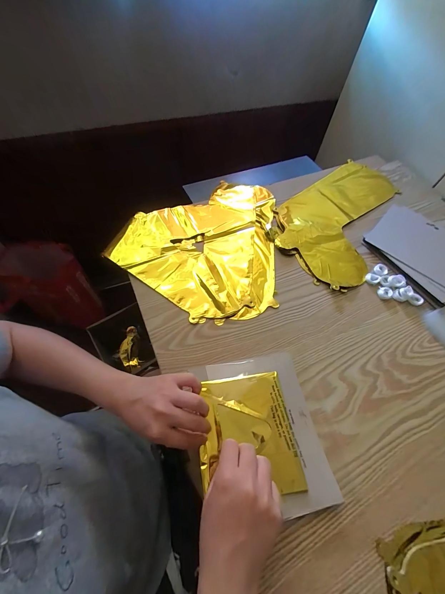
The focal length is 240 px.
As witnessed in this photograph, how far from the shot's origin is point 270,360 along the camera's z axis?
0.387 metres

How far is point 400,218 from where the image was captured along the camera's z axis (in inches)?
22.69

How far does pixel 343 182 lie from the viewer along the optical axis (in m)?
0.644

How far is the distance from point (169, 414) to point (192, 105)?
118.5 cm

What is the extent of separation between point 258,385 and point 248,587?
196 millimetres

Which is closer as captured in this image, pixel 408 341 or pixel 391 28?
pixel 408 341

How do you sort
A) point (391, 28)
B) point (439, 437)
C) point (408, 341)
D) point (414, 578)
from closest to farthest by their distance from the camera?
1. point (414, 578)
2. point (439, 437)
3. point (408, 341)
4. point (391, 28)

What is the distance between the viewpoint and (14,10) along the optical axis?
0.543m

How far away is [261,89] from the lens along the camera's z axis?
1013mm

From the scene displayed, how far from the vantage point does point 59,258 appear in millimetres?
949

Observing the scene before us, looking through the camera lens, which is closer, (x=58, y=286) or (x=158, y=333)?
(x=158, y=333)

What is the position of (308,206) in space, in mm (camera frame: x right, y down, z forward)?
(210, -222, 592)

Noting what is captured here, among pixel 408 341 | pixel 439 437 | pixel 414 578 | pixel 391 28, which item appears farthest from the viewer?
pixel 391 28

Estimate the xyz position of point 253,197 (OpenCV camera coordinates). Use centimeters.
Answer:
(7.7, -24.7, 60.0)

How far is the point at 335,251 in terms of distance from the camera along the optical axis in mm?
519

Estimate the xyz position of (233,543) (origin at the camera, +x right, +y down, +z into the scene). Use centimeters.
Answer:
(0.9, 21.4, 21.0)

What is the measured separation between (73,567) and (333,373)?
0.370m

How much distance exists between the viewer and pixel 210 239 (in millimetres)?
518

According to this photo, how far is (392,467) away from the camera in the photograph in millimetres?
327

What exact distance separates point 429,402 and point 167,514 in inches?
17.65

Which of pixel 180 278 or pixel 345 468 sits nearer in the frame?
pixel 345 468

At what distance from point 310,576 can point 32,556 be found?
10.90 inches

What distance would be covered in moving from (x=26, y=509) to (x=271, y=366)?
30.5 centimetres
